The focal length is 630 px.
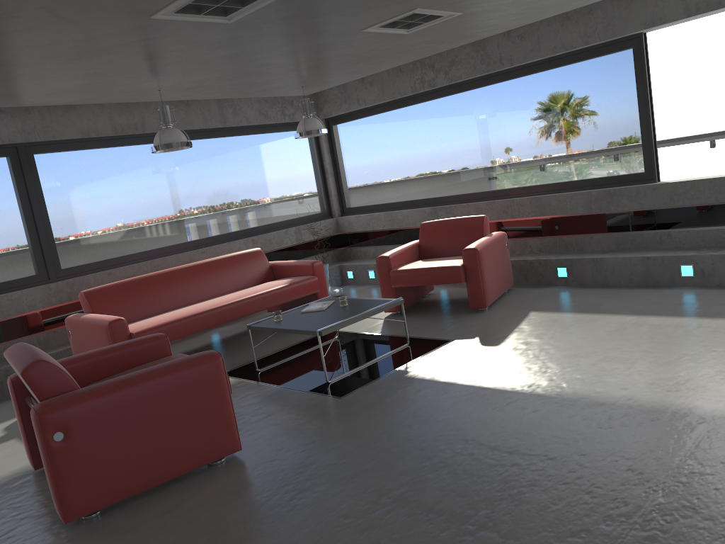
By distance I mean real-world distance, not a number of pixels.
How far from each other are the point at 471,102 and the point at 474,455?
5475 mm

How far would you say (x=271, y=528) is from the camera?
2948mm

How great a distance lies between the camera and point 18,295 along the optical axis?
6466mm

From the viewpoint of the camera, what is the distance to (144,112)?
7462mm

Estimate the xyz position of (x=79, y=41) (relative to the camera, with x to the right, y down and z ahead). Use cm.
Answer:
(-175, -142, 388)

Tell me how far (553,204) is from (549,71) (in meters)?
1.48

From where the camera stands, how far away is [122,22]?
12.0 ft

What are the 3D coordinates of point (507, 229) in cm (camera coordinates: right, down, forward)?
(177, -51, 763)

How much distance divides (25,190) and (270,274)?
2.79m

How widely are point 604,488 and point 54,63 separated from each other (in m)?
4.26

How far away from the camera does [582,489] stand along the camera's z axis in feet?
9.31

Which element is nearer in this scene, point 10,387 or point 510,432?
point 510,432

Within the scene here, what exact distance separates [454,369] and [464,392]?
19.5 inches

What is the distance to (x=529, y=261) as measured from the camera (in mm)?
7085

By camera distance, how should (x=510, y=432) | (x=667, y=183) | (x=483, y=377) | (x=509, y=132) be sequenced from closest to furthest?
(x=510, y=432)
(x=483, y=377)
(x=667, y=183)
(x=509, y=132)

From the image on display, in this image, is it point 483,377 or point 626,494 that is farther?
point 483,377

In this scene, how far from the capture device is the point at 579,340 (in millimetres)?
4921

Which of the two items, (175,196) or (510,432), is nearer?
(510,432)

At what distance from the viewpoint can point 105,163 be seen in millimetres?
7271

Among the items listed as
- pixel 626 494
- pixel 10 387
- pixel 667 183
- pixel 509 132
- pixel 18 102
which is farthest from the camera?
pixel 509 132

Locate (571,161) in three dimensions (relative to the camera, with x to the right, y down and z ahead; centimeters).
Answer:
(236, -125, 708)

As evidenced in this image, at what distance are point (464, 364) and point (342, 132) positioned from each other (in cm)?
551

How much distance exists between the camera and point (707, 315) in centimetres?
500
